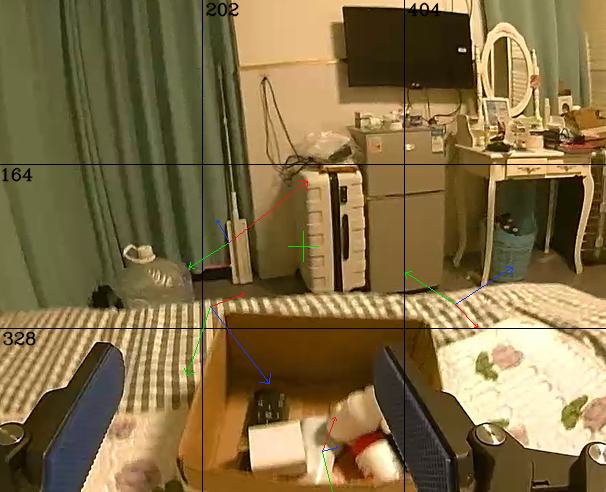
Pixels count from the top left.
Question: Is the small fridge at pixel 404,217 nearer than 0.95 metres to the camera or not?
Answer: No

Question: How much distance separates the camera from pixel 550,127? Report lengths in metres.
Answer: 2.02 metres

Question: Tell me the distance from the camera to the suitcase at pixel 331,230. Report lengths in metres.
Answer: 1.90 metres

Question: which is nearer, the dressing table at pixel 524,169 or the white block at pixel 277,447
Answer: The white block

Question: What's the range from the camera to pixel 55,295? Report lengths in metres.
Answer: 1.61 metres

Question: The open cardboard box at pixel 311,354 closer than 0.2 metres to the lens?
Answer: No

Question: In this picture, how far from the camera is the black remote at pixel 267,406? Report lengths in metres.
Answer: 0.43 metres

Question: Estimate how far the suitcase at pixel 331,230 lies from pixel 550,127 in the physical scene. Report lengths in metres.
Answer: 1.41 metres

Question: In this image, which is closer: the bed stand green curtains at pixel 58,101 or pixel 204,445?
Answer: Pixel 204,445

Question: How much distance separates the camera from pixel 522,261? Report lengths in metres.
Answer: 2.02 metres

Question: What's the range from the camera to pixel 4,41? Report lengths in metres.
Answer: 1.23 metres

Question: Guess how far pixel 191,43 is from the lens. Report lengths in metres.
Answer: 1.97 metres

